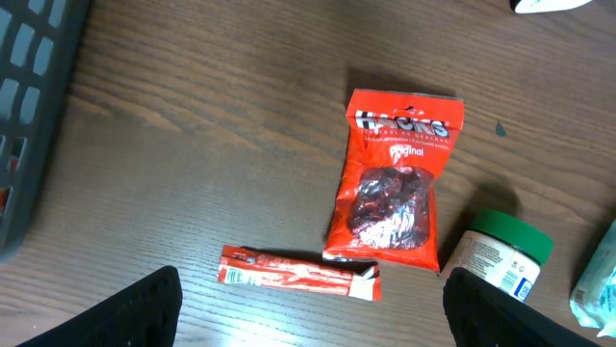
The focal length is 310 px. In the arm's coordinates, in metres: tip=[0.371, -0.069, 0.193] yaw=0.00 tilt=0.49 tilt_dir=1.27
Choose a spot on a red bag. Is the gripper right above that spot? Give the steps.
Red bag: pixel (405, 124)
Going straight down, the gripper lands at: (275, 211)
Error right in the picture ≈ 0.112 m
Error up in the picture ≈ 0.080 m
Picture right, in the arm's axes = (cos(yaw), sin(yaw)) = (cos(0.00), sin(0.00)) = (1.000, 0.000)
Picture up, in the arm's axes = (-sin(yaw), cos(yaw)) = (0.000, 1.000)
Move = error right * picture right + error up * picture up = 0.112 * (1.000, 0.000) + 0.080 * (0.000, 1.000) = (0.112, 0.080) m
New position = tip + move = (0.371, -0.069) + (0.112, 0.080) = (0.483, 0.011) m
Distance to move = sqrt(0.112^2 + 0.080^2) = 0.138 m
Lined up (within 0.02 m)? 0.138 >= 0.02, so no
